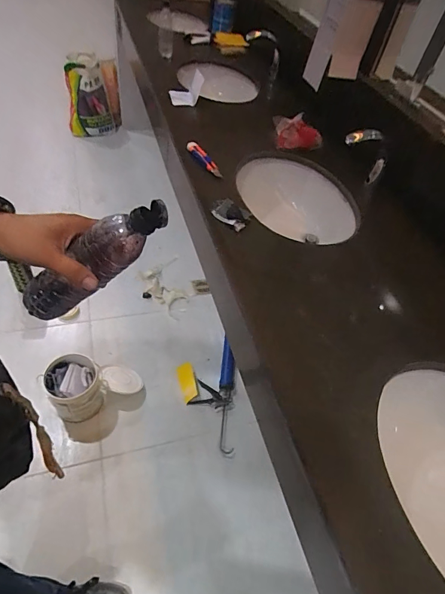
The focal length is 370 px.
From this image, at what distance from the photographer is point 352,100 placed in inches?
46.74

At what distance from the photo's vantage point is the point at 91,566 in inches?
43.66

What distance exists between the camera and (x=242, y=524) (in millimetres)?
1198

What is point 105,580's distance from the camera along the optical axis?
1.093 metres

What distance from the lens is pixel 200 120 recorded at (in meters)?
1.321

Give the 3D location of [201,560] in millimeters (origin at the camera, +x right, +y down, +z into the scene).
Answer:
(-67, 827, 1145)

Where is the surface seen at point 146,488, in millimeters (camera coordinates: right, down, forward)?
(-263, 661, 1264)

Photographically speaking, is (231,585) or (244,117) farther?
(244,117)

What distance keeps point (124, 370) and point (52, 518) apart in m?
0.556

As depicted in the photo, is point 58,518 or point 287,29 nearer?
point 58,518

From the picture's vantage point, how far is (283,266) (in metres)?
0.877

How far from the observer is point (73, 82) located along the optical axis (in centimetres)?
239.3

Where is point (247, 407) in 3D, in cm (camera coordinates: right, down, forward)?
(10.0, 44.4, 148.0)

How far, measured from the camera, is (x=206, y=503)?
1.243 meters

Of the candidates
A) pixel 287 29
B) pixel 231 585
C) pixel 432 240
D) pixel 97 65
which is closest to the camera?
pixel 432 240

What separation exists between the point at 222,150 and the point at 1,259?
3.217 feet

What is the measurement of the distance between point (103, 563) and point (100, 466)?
28.9 cm

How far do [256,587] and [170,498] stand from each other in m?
0.369

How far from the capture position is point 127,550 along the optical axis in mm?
1144

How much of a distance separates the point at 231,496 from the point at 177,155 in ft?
3.726

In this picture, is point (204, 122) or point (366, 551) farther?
point (204, 122)

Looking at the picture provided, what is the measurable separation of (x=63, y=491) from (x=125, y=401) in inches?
14.10

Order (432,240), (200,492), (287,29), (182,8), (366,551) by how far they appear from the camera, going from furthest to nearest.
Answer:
(182,8)
(287,29)
(200,492)
(432,240)
(366,551)
